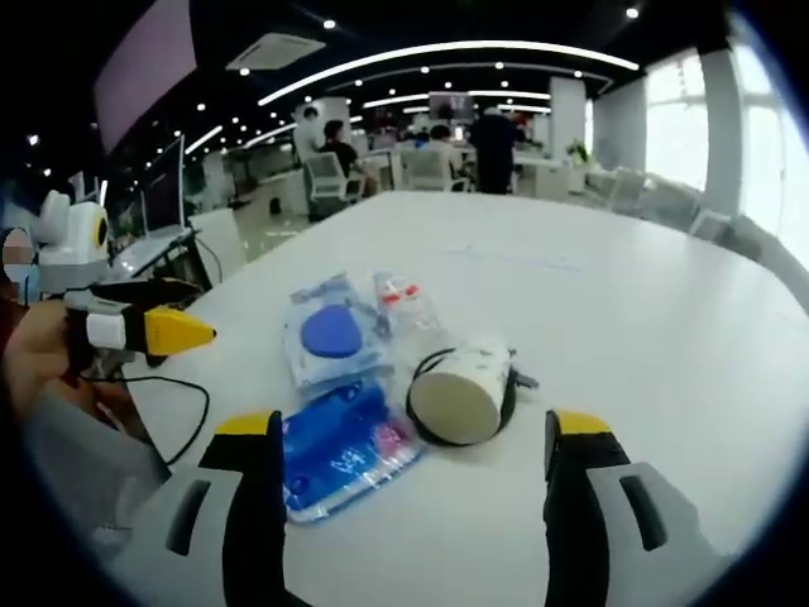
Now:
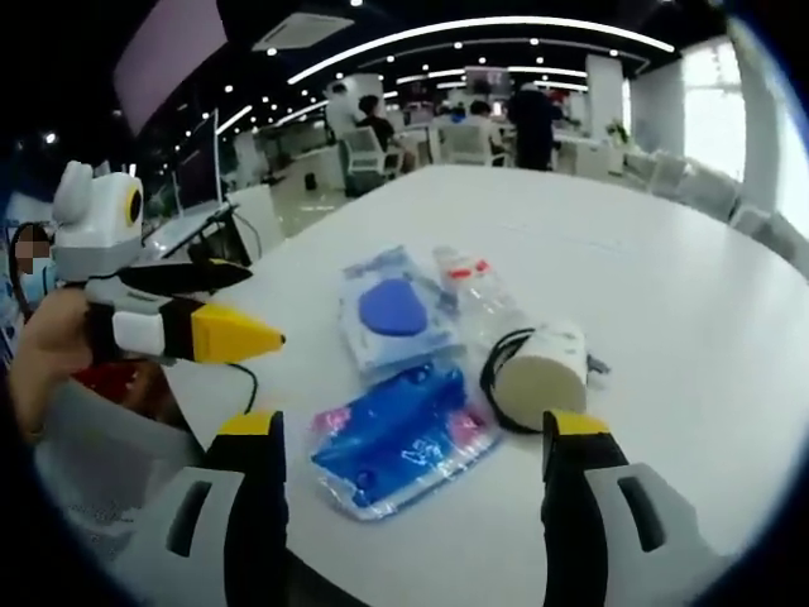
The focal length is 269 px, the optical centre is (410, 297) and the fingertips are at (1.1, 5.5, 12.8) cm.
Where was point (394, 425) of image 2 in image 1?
[325, 437]
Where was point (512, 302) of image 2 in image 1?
[438, 324]
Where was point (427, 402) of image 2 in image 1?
[355, 417]
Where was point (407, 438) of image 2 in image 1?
[336, 449]
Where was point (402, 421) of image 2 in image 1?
[332, 434]
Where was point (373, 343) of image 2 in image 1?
[311, 363]
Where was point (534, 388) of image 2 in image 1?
[441, 404]
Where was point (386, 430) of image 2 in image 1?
[318, 441]
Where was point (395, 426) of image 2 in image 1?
[326, 438]
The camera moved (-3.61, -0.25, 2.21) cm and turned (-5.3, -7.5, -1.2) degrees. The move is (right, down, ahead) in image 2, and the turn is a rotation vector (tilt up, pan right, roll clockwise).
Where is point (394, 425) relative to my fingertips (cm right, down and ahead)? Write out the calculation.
In image 1: (325, 437)
Lens distortion: too large to triangulate
Depth by eye ≈ 19.6 cm
Right of the camera ≈ -1.3 cm
Down from the camera ≈ 10.2 cm
Offset = (right, down, depth) - fingertips = (-1.3, 10.2, 19.6) - (1.1, 5.5, 12.8) = (-2.4, 4.7, 6.8) cm
If I closed now, would that point be between the fingertips? no
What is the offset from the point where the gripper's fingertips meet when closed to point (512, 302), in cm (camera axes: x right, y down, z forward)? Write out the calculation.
In image 1: (438, 324)
Lens distortion: too large to triangulate
Depth by eye ≈ 25.4 cm
Right of the camera ≈ 10.1 cm
Down from the camera ≈ 0.5 cm
Offset = (right, down, depth) - fingertips = (10.1, 0.5, 25.4) - (1.1, 5.5, 12.8) = (9.0, -5.0, 12.6) cm
If I closed now, would that point be between the fingertips? no
